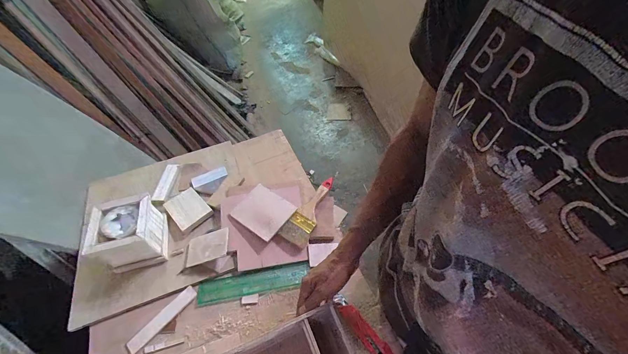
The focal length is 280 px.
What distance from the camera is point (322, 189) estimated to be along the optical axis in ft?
2.243

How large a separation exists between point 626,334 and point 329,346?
0.435m

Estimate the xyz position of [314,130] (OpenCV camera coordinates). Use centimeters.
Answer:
(0.4, -33.5, 201.5)

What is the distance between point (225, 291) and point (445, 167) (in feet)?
1.642

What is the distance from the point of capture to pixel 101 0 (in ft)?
3.795

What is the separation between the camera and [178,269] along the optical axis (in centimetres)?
59.1

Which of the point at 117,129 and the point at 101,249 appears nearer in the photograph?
the point at 101,249

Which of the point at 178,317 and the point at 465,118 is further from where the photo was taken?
the point at 178,317

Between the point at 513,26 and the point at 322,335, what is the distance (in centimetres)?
52.6

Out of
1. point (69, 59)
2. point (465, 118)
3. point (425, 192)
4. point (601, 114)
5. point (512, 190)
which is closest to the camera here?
point (601, 114)

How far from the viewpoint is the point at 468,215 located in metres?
0.226

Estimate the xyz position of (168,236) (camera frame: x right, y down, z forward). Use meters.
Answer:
(-0.329, 0.135, 0.625)

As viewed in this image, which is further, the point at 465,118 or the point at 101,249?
the point at 101,249

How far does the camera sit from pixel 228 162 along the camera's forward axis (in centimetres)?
77.0

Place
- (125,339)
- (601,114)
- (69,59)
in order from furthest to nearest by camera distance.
(69,59) → (125,339) → (601,114)

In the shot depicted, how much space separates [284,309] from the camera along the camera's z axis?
54.7 centimetres

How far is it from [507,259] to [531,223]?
0.134 ft

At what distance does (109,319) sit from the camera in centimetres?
54.4

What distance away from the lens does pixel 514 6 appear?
177 millimetres

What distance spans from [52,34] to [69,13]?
0.105 meters

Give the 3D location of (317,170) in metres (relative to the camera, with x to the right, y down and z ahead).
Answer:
(0.024, -0.044, 1.778)

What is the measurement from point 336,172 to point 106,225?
1.332m

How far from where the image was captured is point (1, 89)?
665mm
